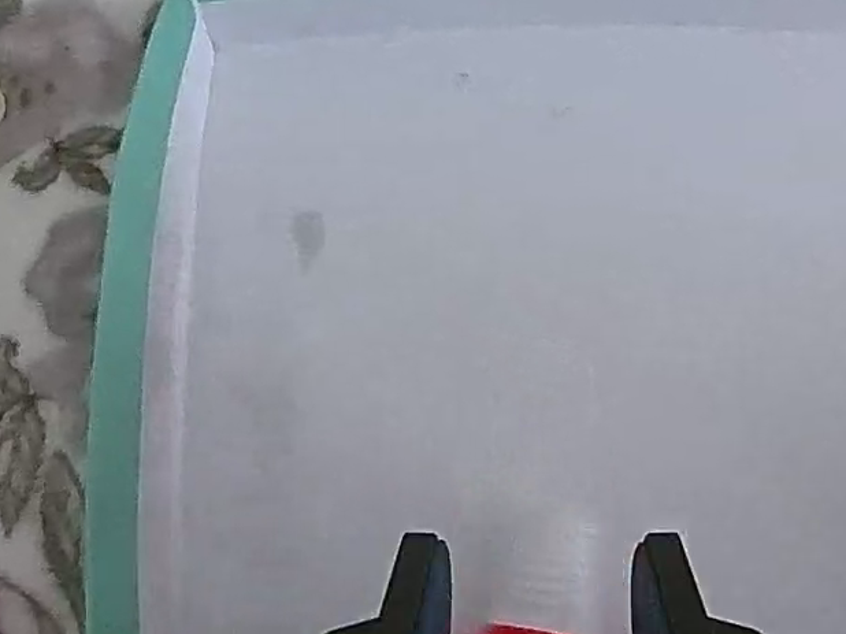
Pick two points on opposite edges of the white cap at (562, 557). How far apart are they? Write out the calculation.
Physical size: about 2.1 cm
Edge pixels: (550, 630), (571, 512)
Size in pixels = sqrt((571 - 550)^2 + (630 - 512)^2) = 120 px
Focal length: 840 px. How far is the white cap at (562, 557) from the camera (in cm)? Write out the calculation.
Distance = focal length * physical size / size in pixels = 840 * 2.1 / 120 = 14.7 cm
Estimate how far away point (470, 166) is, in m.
0.190
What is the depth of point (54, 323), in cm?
17.2
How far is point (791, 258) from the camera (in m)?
0.187
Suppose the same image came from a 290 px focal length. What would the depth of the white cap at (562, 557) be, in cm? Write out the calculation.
Distance = focal length * physical size / size in pixels = 290 * 2.1 / 120 = 5.1 cm
